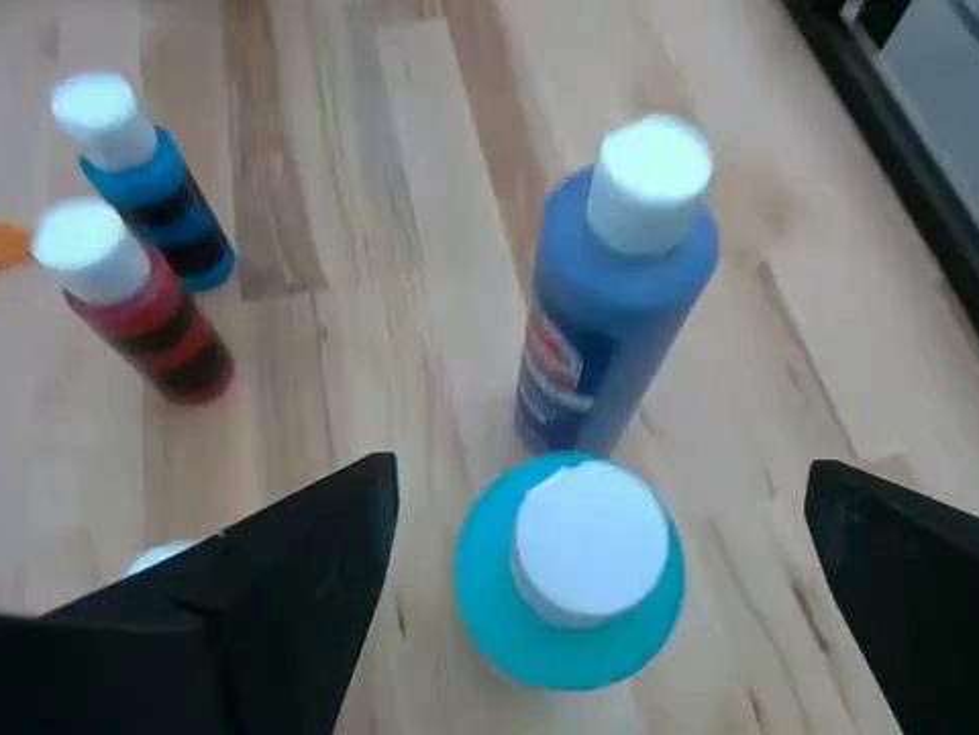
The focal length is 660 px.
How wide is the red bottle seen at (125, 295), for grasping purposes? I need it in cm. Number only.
3.1
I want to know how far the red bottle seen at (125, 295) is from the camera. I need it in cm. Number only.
21.8
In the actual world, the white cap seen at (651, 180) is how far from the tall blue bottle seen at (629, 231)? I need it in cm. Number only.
1.4
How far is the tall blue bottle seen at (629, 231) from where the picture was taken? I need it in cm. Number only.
16.2
